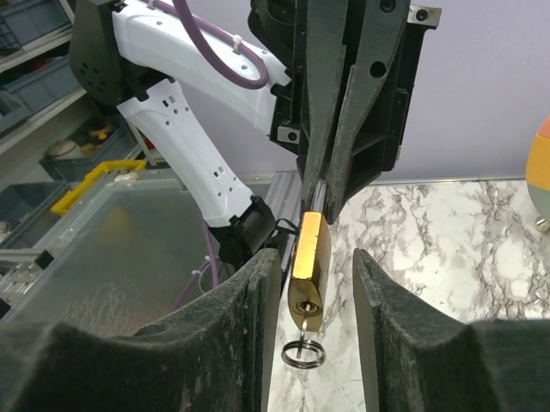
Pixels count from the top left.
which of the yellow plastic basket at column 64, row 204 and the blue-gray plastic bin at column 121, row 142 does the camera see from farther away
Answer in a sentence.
The blue-gray plastic bin is the more distant one.
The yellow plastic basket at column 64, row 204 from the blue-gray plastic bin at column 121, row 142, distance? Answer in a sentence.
I'd say 76.7 centimetres.
